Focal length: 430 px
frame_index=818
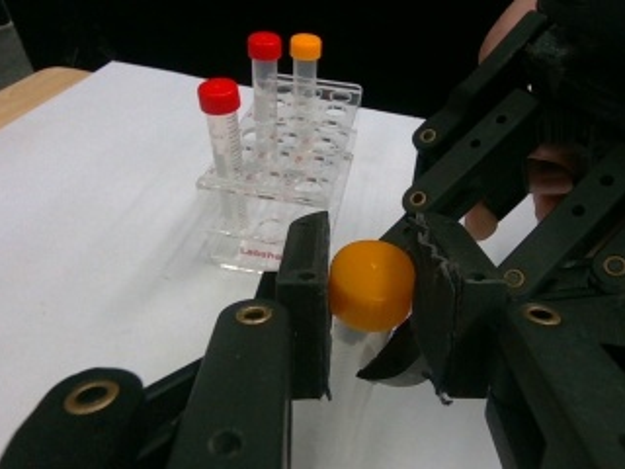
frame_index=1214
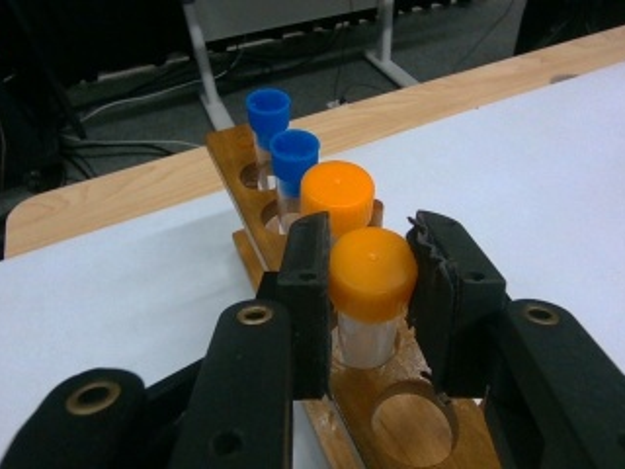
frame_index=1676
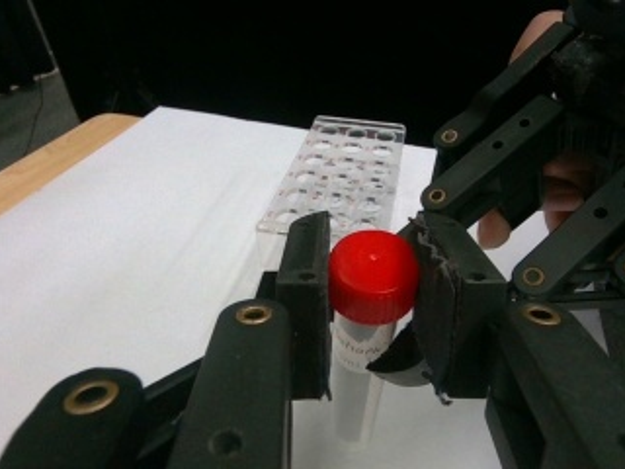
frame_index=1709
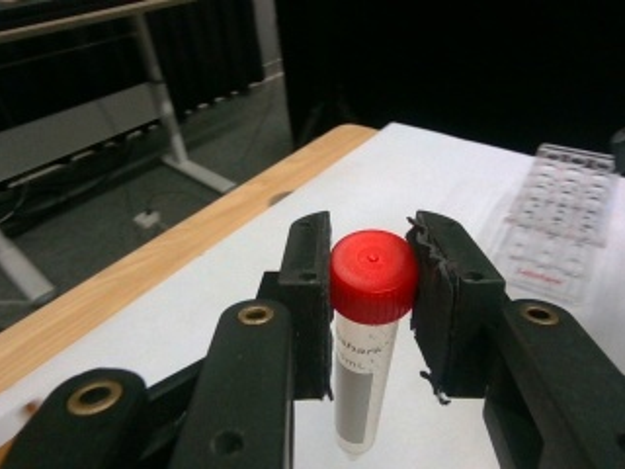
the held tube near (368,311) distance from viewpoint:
9 cm
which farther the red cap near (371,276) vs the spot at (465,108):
the spot at (465,108)
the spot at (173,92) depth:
226 cm
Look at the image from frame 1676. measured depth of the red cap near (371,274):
10 cm
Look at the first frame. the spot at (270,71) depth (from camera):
28 cm
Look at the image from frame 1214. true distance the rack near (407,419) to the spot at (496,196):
23 cm
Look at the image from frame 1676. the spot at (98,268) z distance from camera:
34 cm
